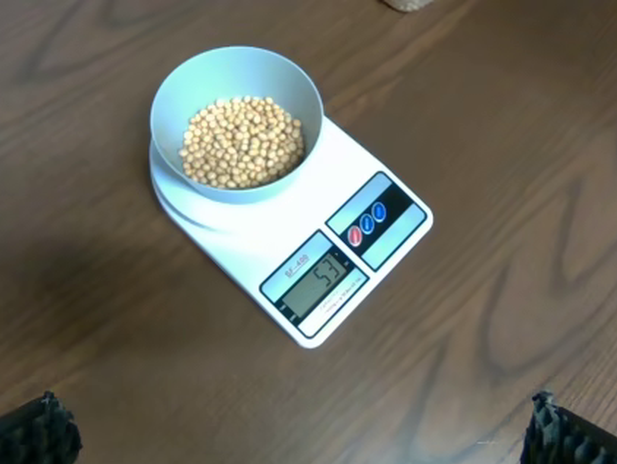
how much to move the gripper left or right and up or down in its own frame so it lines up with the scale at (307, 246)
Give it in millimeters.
right: 3, down: 78
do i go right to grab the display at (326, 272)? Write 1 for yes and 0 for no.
1
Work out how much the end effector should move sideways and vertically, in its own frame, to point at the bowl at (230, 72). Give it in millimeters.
left: 56, up: 44
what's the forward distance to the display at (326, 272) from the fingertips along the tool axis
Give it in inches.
10.0
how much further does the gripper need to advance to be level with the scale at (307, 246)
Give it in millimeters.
264
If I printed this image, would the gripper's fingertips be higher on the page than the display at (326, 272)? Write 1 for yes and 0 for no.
0
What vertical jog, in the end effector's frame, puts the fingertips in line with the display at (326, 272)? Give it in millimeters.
down: 95
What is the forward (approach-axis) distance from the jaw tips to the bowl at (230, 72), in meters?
0.316
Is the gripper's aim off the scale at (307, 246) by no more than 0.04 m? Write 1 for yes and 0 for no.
0
